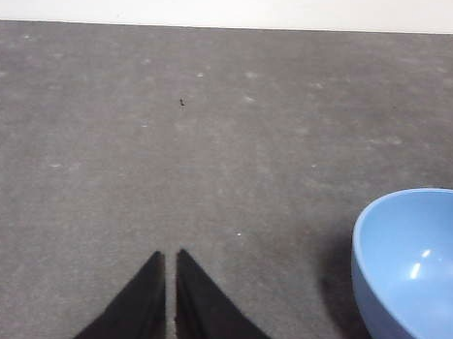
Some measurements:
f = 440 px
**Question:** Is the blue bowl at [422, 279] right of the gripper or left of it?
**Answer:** Right.

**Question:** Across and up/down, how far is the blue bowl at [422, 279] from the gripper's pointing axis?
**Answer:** Go 149 millimeters to the right and 90 millimeters down.

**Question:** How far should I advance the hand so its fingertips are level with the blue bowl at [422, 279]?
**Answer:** The blue bowl at [422, 279]: 118 millimeters.

